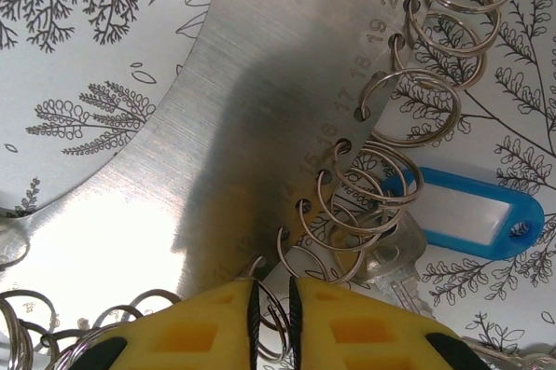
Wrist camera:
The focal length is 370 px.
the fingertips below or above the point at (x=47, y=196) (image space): below
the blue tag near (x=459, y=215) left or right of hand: right
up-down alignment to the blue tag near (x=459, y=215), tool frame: up: 12mm
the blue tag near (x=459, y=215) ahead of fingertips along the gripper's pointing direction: 17mm
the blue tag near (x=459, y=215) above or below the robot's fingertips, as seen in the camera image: above
